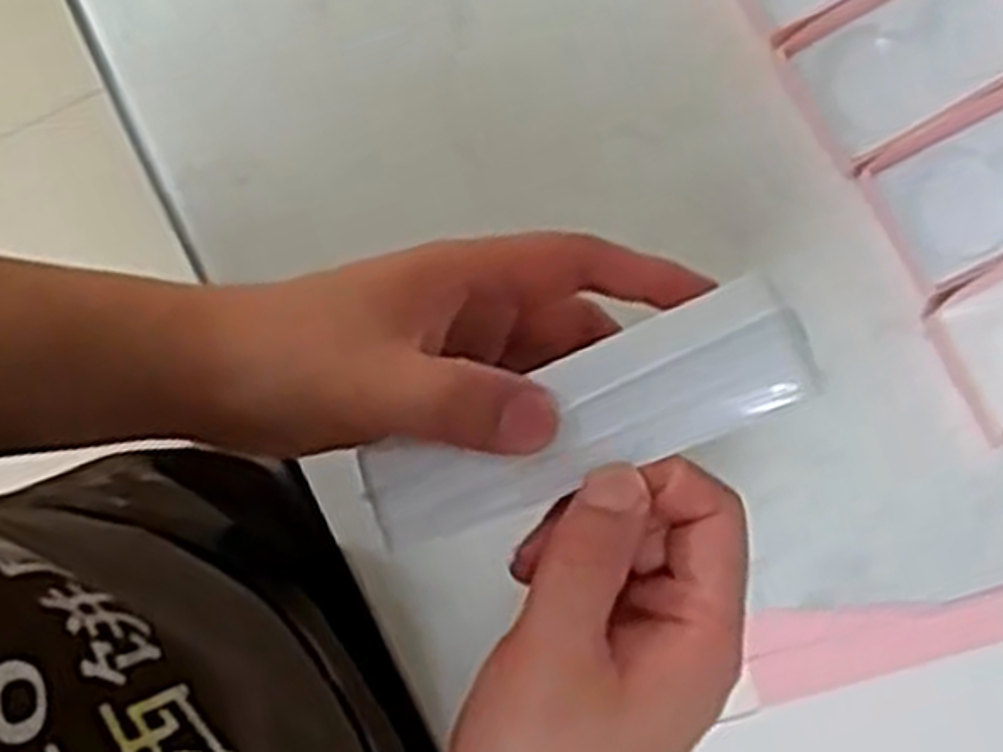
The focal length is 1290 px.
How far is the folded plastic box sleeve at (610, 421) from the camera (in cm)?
37.4
